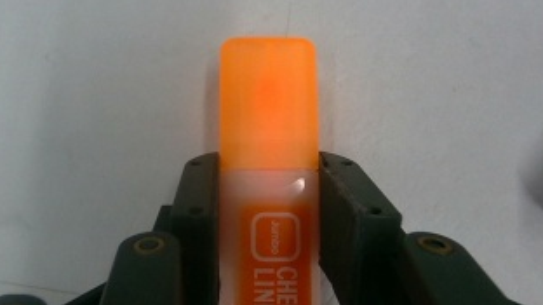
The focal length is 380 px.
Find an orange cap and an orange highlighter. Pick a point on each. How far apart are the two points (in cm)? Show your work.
Orange cap: pixel (268, 124), depth: about 8.5 cm
Orange highlighter: pixel (268, 152), depth: about 8.4 cm
Gap in the image plane: about 0.6 cm
Depth gap = 8.5 - 8.4 = 0.1 cm
Total distance = sqrt(gap in the image plane^2 + depth gap^2) = sqrt(0.6^2 + 0.1^2) = 0.6 cm
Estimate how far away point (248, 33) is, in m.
0.12
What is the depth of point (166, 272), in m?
0.06
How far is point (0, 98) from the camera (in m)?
0.12
